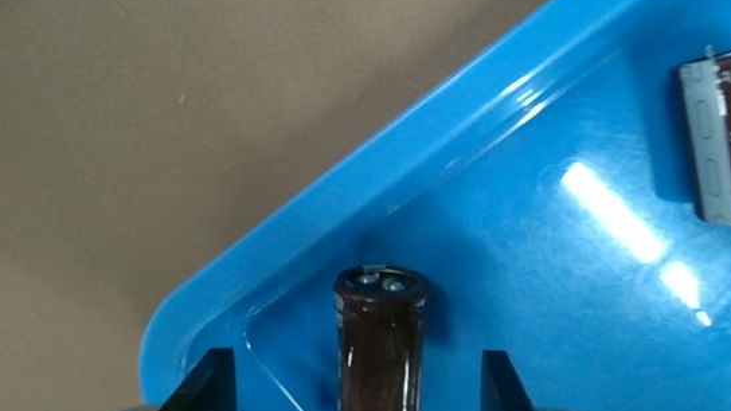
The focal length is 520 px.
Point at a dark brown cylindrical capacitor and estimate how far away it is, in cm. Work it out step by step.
Location: (378, 298)
Edges: (340, 374), (419, 375)
Size in the image = sqrt((419 - 340)^2 + (375 - 374)^2) = 79 px
Real size: about 2.3 cm
Depth = focal length * real size / size in the image = 520 * 2.3 / 79 = 15.1 cm
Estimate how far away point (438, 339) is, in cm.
17.7
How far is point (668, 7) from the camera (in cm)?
15.1
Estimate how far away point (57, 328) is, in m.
0.187
